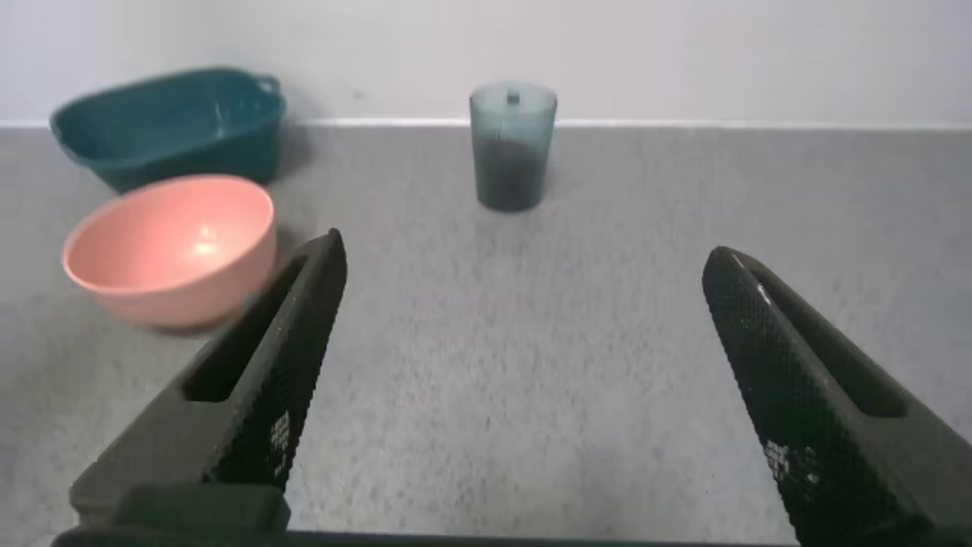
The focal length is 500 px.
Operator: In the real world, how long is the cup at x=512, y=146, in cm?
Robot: The physical length of the cup at x=512, y=146 comes to roughly 13.3 cm.
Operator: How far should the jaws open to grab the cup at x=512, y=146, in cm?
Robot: The width of the cup at x=512, y=146 is 7.5 cm.
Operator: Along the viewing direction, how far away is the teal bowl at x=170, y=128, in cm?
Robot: The teal bowl at x=170, y=128 lies at roughly 59.7 cm from the camera.
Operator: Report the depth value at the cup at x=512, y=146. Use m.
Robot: Seen from the camera, the cup at x=512, y=146 lies at a depth of 0.464 m.
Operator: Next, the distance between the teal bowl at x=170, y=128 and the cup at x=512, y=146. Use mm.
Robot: The segment joining the teal bowl at x=170, y=128 and the cup at x=512, y=146 has a length of 434 mm.
